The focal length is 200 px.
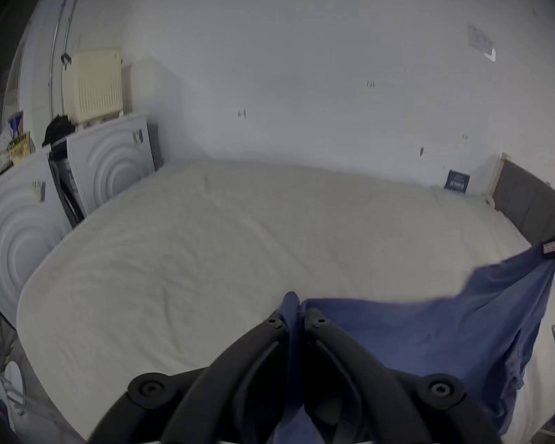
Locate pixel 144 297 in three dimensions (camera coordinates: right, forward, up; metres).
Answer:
(-0.274, 0.329, -0.153)

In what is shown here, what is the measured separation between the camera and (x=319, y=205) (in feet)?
2.059

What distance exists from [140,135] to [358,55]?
124.5 centimetres

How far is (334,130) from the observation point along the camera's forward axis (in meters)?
0.904

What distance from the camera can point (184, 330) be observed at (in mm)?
286

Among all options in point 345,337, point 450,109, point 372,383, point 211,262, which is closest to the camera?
point 372,383

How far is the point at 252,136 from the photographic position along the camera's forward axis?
1016mm

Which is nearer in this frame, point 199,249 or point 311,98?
point 199,249

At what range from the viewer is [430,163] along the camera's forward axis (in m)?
0.848

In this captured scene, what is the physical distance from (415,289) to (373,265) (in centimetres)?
11.2

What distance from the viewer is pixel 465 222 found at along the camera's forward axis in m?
0.550

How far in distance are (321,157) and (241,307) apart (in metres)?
0.879

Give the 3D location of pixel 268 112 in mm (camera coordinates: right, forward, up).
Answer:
(-56, 928, 569)

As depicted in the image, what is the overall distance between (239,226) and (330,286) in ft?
0.920

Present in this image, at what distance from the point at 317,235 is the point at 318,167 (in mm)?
633

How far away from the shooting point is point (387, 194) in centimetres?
73.2

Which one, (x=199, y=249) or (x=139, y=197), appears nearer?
(x=199, y=249)

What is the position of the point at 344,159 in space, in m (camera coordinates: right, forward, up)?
(0.348, 0.971, 0.331)

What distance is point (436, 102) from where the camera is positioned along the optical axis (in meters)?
0.667

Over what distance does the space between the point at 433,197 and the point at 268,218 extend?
0.782 metres

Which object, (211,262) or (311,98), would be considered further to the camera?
(311,98)

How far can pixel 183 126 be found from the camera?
41.87 inches

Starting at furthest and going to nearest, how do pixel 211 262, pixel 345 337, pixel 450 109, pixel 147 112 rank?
pixel 147 112
pixel 450 109
pixel 211 262
pixel 345 337
